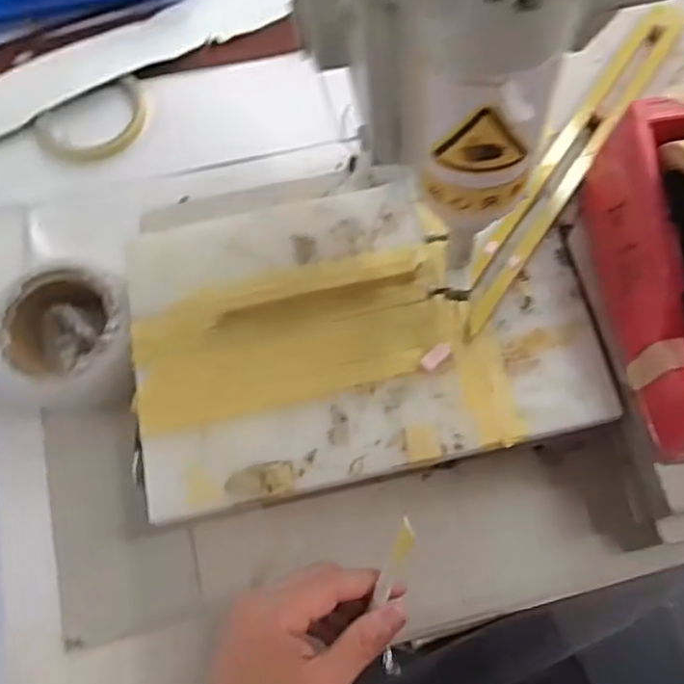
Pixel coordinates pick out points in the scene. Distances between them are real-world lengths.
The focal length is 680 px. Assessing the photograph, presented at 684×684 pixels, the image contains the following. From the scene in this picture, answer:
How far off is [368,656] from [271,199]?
0.352 meters

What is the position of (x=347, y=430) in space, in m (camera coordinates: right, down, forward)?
(0.004, 0.056, 0.428)

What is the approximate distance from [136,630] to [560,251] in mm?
378

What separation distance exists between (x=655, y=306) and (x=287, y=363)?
23.0 cm

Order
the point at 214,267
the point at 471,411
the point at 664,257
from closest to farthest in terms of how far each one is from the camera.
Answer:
1. the point at 664,257
2. the point at 471,411
3. the point at 214,267

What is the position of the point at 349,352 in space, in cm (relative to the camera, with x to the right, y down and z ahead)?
(0.5, 0.7, 45.0)

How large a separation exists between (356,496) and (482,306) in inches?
6.26

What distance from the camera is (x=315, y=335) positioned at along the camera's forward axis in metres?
0.454

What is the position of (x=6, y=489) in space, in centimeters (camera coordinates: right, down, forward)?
(-23.2, 10.3, 49.9)

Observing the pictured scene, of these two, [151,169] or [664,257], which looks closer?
[664,257]

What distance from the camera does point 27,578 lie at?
474 mm

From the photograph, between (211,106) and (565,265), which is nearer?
(565,265)

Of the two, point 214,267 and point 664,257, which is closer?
point 664,257

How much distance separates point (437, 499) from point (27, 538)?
0.921ft

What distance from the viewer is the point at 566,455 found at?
1.532ft

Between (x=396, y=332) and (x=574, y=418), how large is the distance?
0.417ft

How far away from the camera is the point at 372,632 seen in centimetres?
36.7

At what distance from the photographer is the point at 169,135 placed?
585 mm

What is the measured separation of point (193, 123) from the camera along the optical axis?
584 mm

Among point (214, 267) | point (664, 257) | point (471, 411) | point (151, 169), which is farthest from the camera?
point (151, 169)

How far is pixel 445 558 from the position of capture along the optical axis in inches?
17.93

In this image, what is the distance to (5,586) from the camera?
1.555ft

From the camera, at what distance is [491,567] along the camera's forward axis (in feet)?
1.476
